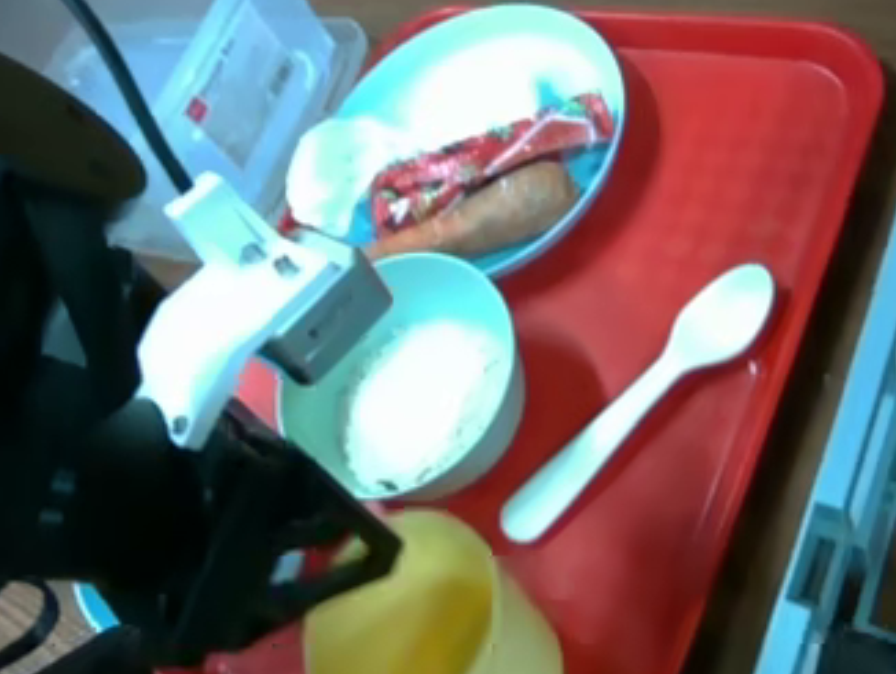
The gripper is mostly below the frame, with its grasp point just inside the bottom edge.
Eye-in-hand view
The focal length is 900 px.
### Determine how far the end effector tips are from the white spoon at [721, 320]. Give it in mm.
311 millimeters.

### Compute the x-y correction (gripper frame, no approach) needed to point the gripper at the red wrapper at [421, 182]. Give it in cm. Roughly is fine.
3 centimeters to the left, 5 centimeters down.

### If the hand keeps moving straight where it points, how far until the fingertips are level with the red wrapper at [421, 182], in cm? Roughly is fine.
39 centimeters.

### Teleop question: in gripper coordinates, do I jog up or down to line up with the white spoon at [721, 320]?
Down.

